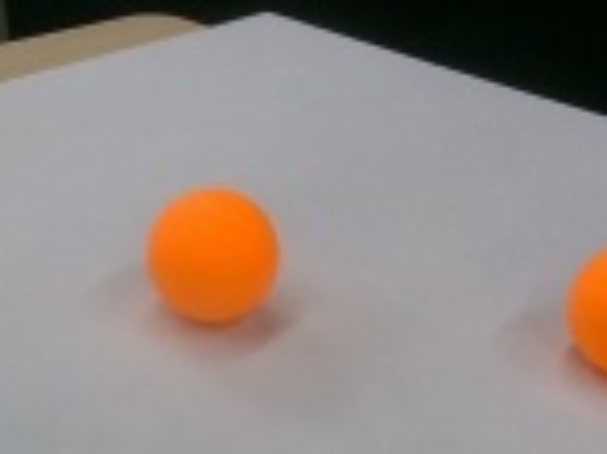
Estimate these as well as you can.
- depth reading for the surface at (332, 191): 36.9 centimeters
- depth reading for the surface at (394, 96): 47.2 centimeters
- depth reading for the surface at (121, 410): 23.7 centimeters
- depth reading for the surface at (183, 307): 26.3 centimeters
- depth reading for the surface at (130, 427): 23.1 centimeters
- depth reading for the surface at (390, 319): 28.8 centimeters
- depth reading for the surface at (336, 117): 43.9 centimeters
